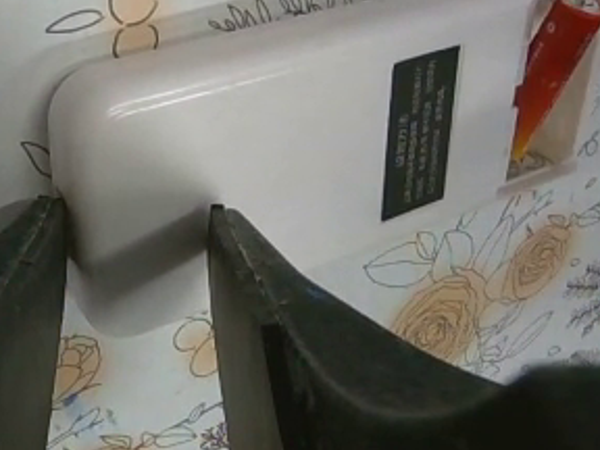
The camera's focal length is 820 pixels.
Prompt: Quick one: depth of the spot at (430, 67)?
Response: 0.167 m

Prompt: dist the spot at (323, 328) to the spot at (259, 101)?
Response: 0.062 m

Prompt: How far does the spot at (176, 442) lie from the point of view of this shot?
Response: 0.205 m

Prompt: How far is the spot at (494, 186) from me, looking through this camera?
Response: 0.200 m

Prompt: Of the two, the spot at (323, 328) and the spot at (448, 348), which is closest to the camera?
Response: the spot at (323, 328)

